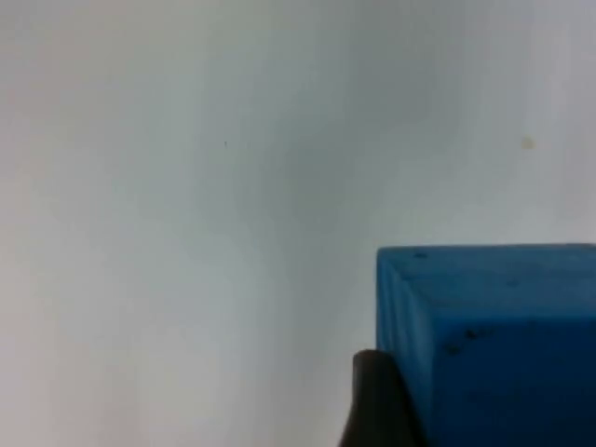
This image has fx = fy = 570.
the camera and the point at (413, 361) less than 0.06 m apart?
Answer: Nope.
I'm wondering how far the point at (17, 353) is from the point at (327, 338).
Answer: Roughly 0.14 m.
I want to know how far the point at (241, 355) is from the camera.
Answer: Roughly 0.27 m.
